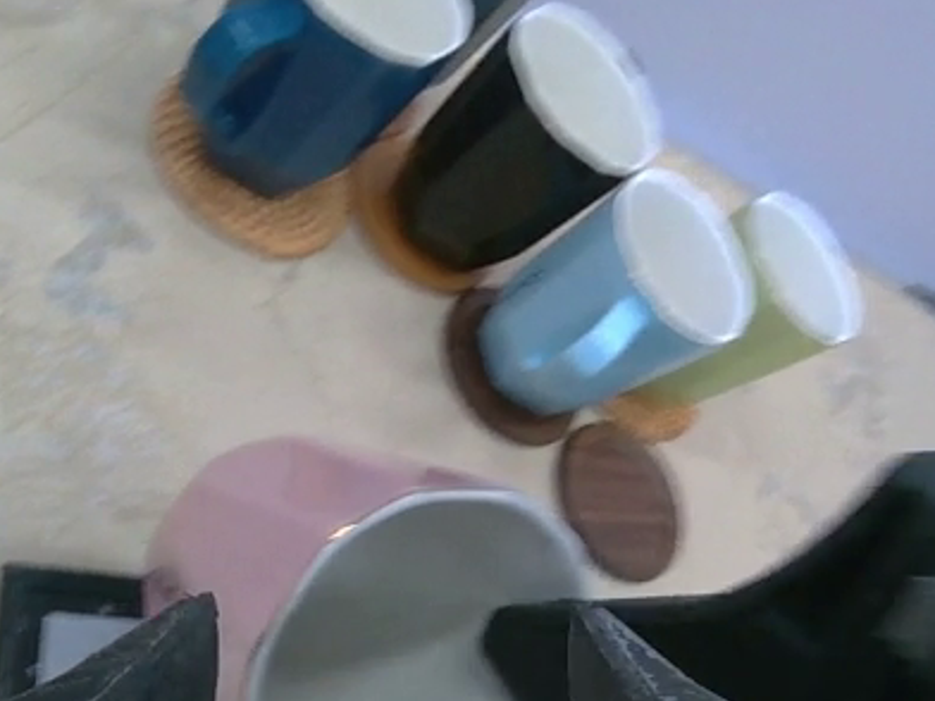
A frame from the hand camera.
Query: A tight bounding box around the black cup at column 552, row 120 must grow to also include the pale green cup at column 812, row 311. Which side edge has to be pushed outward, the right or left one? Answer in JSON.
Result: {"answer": "right"}
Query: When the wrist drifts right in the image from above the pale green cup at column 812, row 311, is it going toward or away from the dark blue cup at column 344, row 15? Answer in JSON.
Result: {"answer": "away from"}
